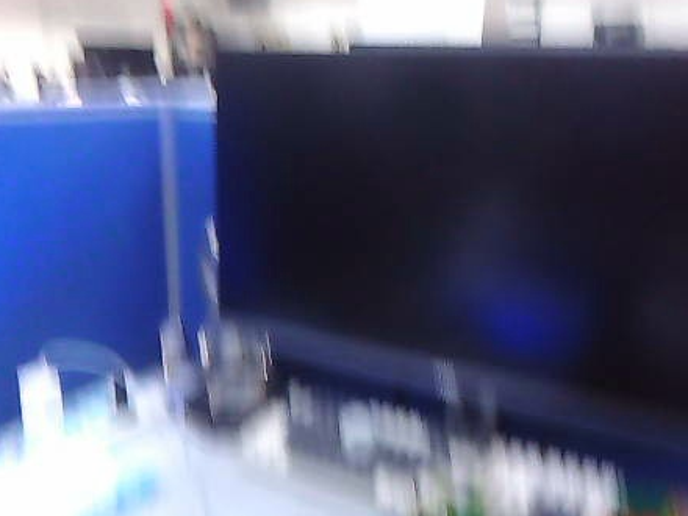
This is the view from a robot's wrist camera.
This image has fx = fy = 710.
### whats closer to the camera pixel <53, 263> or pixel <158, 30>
Pixel <53, 263>.

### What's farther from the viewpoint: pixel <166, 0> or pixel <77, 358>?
Pixel <166, 0>.

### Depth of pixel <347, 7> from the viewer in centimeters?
477.2 cm.

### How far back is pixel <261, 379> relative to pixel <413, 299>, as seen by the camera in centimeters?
22.2 cm.

